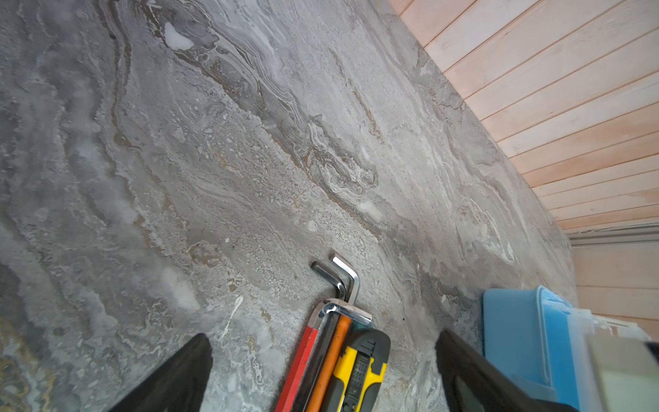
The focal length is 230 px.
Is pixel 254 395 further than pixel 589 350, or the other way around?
pixel 589 350

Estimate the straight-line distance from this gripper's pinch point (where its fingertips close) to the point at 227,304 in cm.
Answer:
10.5

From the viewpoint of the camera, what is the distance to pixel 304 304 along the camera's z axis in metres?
0.204

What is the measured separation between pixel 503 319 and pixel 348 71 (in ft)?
1.260

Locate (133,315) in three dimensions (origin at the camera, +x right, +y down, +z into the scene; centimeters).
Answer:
(-11.7, 5.9, 14.2)

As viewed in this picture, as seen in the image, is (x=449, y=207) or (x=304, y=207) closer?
(x=304, y=207)

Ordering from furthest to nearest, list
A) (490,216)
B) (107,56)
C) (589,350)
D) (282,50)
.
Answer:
(490,216), (589,350), (282,50), (107,56)

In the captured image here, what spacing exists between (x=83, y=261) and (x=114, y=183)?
46mm

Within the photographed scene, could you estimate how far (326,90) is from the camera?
0.263 meters

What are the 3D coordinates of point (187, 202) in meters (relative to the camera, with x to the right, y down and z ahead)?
(-0.099, -0.006, 0.168)

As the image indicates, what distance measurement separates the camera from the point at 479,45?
1.363 feet

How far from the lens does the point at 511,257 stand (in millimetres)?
456

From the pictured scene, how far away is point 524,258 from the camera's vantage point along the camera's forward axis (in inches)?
19.31

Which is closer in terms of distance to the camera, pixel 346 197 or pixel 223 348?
pixel 223 348

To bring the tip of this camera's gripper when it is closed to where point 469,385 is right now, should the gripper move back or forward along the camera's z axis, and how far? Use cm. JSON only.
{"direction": "back", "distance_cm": 2.1}

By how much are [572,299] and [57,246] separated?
972mm

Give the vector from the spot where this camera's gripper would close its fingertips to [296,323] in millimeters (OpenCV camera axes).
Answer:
(-22, 38, 103)

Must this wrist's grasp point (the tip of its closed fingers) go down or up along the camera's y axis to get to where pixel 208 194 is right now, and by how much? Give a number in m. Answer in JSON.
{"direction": "up", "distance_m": 0.063}

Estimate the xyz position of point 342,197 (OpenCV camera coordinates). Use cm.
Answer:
(2.0, -1.4, 24.8)

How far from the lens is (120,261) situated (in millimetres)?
143

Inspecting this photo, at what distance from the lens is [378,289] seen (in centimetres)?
25.2

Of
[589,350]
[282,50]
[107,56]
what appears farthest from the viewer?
[589,350]

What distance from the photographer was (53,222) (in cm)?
13.1

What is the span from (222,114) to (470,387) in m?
0.220

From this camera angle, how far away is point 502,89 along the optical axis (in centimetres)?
46.2

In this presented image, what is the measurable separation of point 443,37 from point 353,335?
1.619 ft

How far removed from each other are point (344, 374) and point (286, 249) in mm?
106
